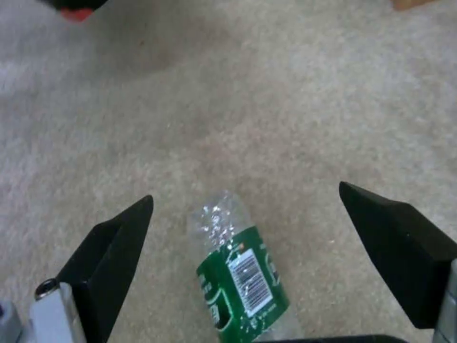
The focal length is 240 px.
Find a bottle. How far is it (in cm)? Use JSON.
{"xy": [246, 299], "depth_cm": 16.5}
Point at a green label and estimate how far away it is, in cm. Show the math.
Location: (238, 277)
Opposite edges: (206, 302), (277, 273)
Apparent span = √((277 - 206)² + (302 - 273)²) = 77 px
Physical span ≈ 5.8 cm
Depth = focal length × physical span / apparent span = 240 × 5.8 / 77 = 18.1 cm
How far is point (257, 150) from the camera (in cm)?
29.5
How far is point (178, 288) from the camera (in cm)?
22.3
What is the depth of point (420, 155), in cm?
30.5
